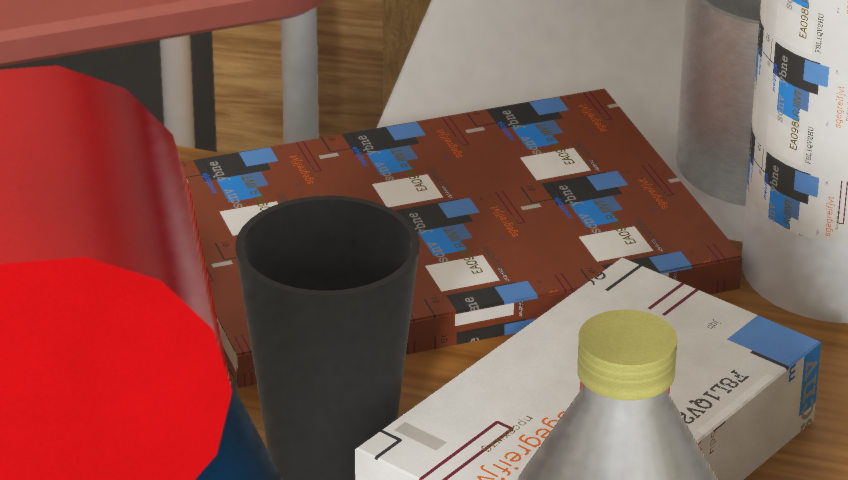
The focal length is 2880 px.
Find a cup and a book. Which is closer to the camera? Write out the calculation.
Cup: at (331, 335), depth ≈ 108.4 cm
Book: at (477, 213), depth ≈ 128.1 cm
Compare the depths: 108.4 < 128.1
Closer to the camera: cup
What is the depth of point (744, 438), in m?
1.13
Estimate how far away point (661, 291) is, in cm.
118.6
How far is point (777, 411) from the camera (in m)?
1.15
